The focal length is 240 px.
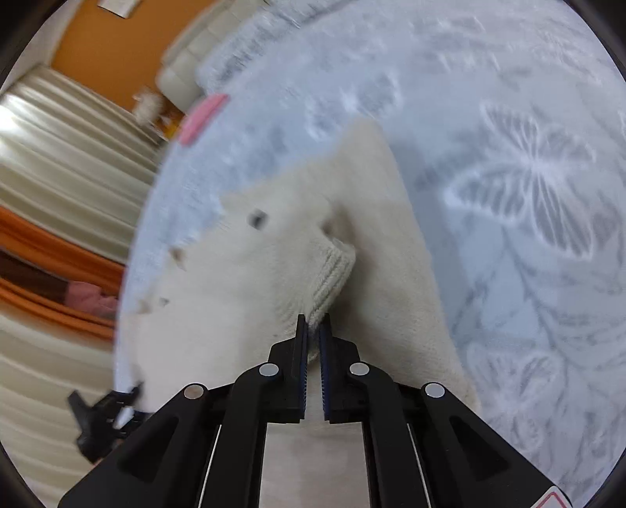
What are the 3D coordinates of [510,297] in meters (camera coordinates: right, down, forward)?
(0.113, 0.020, 0.104)

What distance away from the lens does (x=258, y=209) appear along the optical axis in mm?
247

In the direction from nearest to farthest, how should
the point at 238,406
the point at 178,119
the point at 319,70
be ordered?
the point at 238,406
the point at 319,70
the point at 178,119

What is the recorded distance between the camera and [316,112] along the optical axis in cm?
28.5

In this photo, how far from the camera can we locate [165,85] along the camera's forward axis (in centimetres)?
107.5

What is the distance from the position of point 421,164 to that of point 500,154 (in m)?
0.068

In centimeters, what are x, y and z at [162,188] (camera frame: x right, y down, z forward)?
(-53.1, -26.1, 70.4)

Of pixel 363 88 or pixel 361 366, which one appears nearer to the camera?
pixel 361 366

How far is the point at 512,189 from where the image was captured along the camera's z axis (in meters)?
0.118

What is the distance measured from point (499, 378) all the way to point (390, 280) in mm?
91

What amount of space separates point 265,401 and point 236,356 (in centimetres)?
13.9

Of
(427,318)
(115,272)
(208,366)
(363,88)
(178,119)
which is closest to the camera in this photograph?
(427,318)

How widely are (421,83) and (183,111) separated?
1.732 m

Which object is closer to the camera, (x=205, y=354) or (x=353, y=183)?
(x=353, y=183)

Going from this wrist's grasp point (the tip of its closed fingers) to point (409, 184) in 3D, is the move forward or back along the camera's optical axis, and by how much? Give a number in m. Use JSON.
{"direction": "forward", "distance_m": 0.040}

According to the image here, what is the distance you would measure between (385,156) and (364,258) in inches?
3.40

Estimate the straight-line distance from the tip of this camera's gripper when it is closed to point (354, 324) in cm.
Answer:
2.5

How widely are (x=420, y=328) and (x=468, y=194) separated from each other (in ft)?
0.321

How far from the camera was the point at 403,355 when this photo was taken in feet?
0.393

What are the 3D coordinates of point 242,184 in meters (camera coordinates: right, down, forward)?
(-0.102, -0.113, 0.324)

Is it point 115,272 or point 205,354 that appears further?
point 115,272

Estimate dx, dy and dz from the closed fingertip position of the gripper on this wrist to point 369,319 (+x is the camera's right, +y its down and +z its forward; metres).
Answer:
(0.031, -0.004, 0.008)

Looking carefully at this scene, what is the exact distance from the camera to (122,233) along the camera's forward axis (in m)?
1.167

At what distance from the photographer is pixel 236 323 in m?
0.207

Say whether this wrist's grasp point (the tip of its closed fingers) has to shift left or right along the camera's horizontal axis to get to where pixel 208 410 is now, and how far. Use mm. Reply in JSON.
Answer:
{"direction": "left", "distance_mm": 35}

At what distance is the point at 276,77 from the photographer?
0.465 metres

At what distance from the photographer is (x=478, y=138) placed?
5.58 inches
